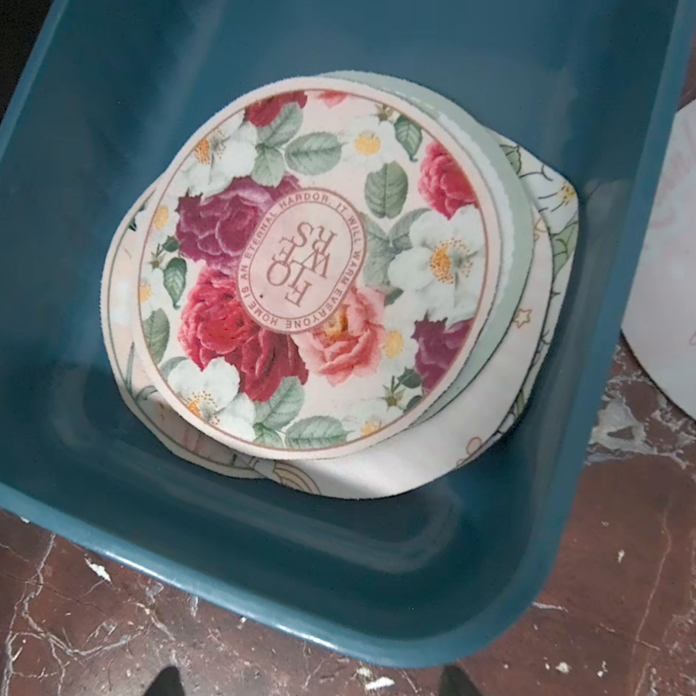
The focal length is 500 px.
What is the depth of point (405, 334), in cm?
21.6
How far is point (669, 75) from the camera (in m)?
0.17
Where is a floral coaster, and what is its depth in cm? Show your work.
Location: (326, 231)
Endpoints: (264, 456), (372, 88)
Span in pixels = √((372 - 264)² + (456 - 88)²) = 384 px
True span ≈ 17.4 cm
Distance from the camera = focal length · true span / span in pixels = 500 · 17.4 / 384 = 22.7 cm
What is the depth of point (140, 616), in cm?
23.9
